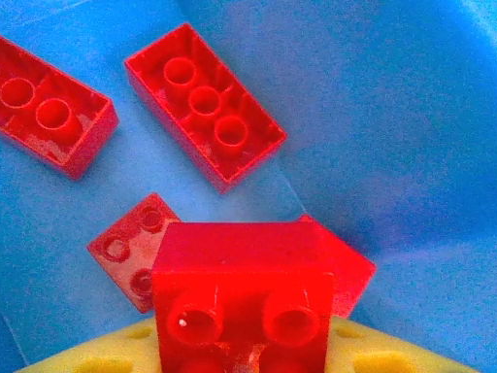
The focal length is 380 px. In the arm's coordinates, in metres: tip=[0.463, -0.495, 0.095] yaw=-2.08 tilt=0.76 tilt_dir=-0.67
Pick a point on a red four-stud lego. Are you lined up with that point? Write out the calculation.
Red four-stud lego: at (243, 328)
Going straight down, the gripper lands at: (240, 338)
Gap right in the image ≈ -0.004 m
Gap up in the image ≈ 0.003 m
Image right, in the arm's axes = (cos(yaw), sin(yaw)) = (cos(-2.08), sin(-2.08)) = (-0.487, -0.873)
Image up, in the arm's axes = (-sin(yaw), cos(yaw)) = (0.873, -0.487)
Move = gap right × image right + gap up × image up = -0.004 × (-0.487, -0.873) + 0.003 × (0.873, -0.487) = (0.005, 0.002) m
Target = tip + move = (0.463, -0.495) + (0.005, 0.002) = (0.468, -0.493) m
Length of the move = √(0.005² + 0.002²) = 0.005 m
Lined up (within 0.02 m)? 0.005 < 0.02, so yes
